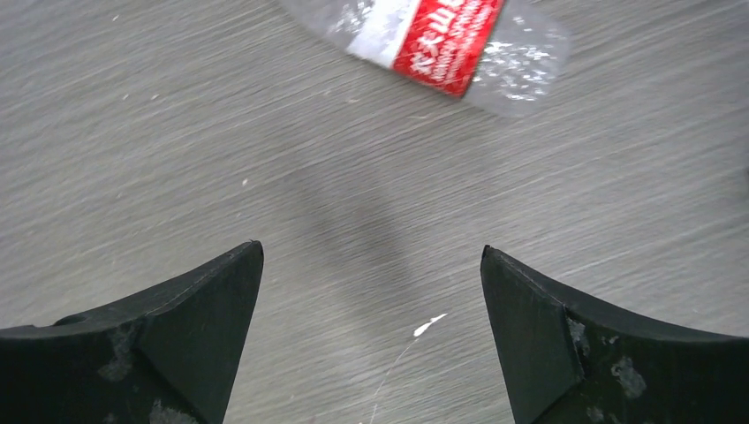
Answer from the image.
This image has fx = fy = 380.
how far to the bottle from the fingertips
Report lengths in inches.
about 5.5in

